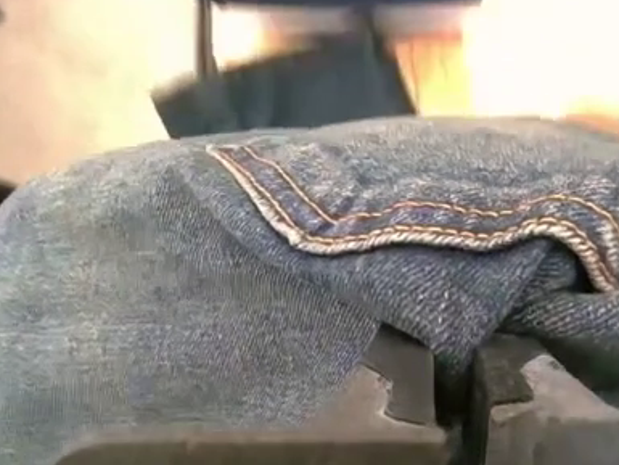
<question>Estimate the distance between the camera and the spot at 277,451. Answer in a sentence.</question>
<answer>The distance from the camera to the spot at 277,451 is 3.5 cm.</answer>
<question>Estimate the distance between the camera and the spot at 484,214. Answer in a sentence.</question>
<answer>The distance from the camera to the spot at 484,214 is 9.1 cm.</answer>
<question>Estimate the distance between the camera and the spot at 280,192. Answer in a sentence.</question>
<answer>The distance from the camera to the spot at 280,192 is 11.2 cm.</answer>
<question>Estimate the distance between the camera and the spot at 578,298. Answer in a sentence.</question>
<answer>The distance from the camera to the spot at 578,298 is 8.5 cm.</answer>
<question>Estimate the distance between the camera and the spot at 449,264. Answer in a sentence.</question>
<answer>The distance from the camera to the spot at 449,264 is 8.8 cm.</answer>
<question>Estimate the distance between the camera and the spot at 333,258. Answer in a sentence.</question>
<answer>The distance from the camera to the spot at 333,258 is 9.7 cm.</answer>
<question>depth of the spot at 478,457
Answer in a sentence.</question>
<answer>The camera sees the spot at 478,457 at a depth of 6.9 cm.</answer>
